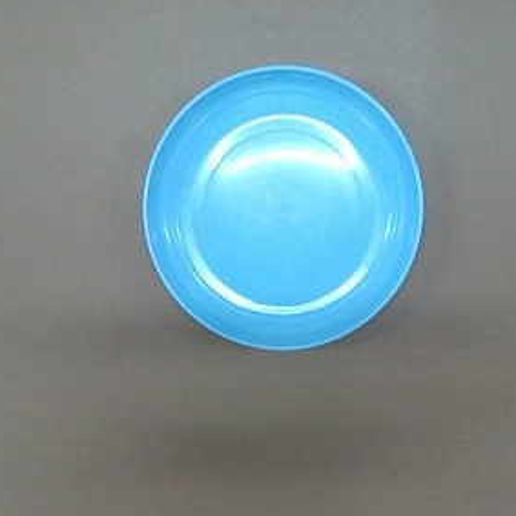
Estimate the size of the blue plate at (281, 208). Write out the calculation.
Real size ~ 19.8 cm
Opposite edges: (283, 66), (283, 349)
Size in the image = 349 - 66 = 283 px
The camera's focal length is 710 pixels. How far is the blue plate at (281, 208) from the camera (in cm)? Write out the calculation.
Depth = focal length * real size / size in the image = 710 * 19.8 / 283 = 49.7 cm
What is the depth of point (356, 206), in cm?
51.3
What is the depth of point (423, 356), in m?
0.539
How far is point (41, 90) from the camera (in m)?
0.509
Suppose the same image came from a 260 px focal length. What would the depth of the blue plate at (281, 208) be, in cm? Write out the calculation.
Depth = focal length * real size / size in the image = 260 * 19.8 / 283 = 18.2 cm
